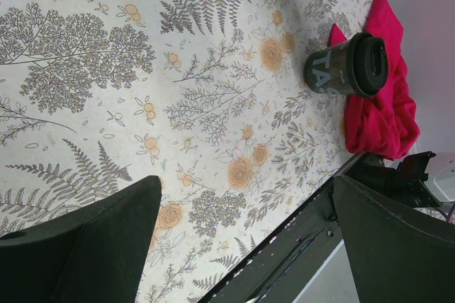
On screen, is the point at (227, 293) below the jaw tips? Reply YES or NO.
YES.
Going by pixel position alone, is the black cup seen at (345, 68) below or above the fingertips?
Above.
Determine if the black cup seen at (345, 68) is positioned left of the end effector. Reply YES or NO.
NO.
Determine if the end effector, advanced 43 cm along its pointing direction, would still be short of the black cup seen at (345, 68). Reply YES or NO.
NO.
